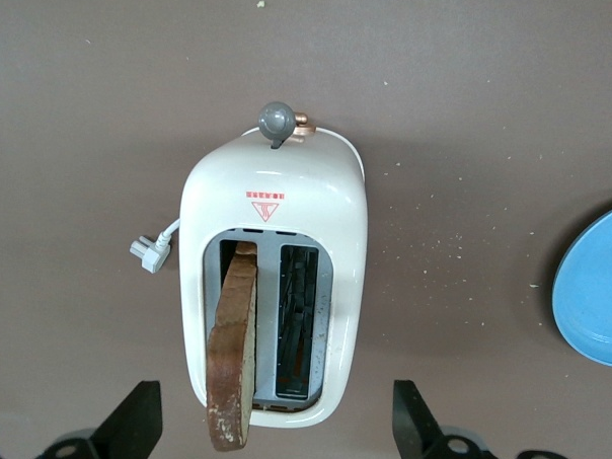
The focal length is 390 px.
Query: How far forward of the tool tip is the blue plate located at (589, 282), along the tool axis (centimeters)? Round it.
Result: About 24 centimeters along the axis.
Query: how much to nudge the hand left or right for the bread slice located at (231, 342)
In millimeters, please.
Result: Something like 30 millimeters left.
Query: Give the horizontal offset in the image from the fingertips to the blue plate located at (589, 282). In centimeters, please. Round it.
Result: 31 centimeters right.
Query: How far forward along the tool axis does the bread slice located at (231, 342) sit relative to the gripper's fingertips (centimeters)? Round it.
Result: 5 centimeters more.
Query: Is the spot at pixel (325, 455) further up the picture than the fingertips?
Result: No.
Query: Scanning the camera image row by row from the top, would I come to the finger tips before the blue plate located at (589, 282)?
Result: No.
